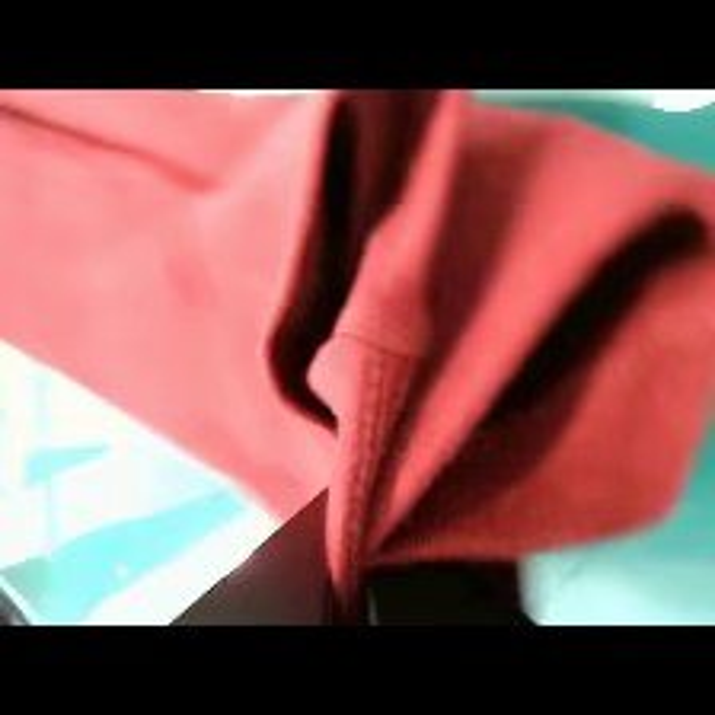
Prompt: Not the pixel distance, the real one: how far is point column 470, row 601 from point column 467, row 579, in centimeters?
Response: Close to 0.8 cm.

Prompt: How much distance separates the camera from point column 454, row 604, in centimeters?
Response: That's 11.0 cm.

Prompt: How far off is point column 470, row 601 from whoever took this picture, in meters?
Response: 0.111 m from the camera.

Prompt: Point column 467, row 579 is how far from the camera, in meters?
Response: Around 0.119 m.

